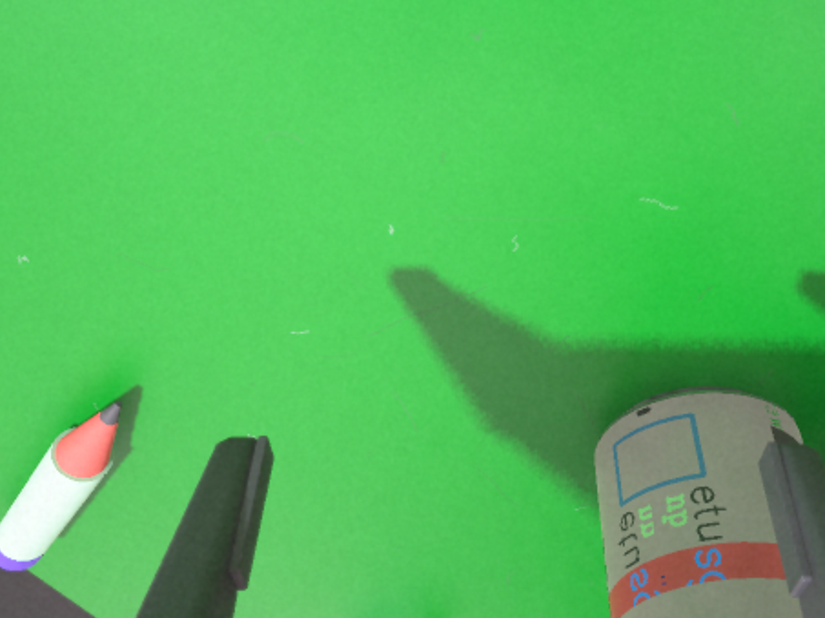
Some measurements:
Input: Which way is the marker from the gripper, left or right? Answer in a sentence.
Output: Measured against the claw, the marker lies left.
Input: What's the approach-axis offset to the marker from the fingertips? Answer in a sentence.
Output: Counting only the direction the gripper points, the marker is ahead of the jaw tips by 0.039 m.
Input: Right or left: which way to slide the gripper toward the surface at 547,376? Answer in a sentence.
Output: The lateral correction needed for the surface at 547,376 is to the right.
